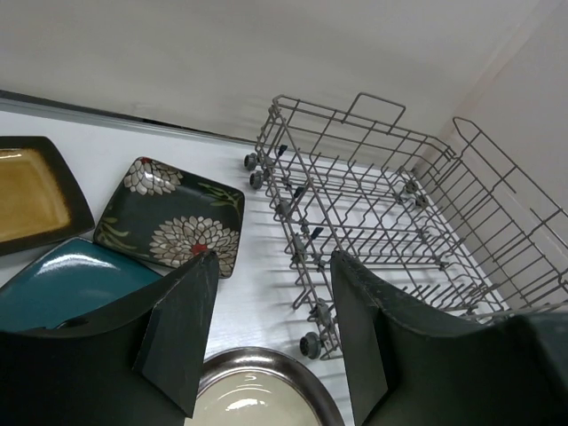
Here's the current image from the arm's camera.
Q: width of the flowered plate located at (166, 213)?
A: 0.191 metres.
Q: Estimate the camera's range to the teal plate located at (80, 277).
A: 0.397 metres.
Q: The teal plate located at (80, 277) to the flowered plate located at (166, 213), how far?
A: 0.161 metres.
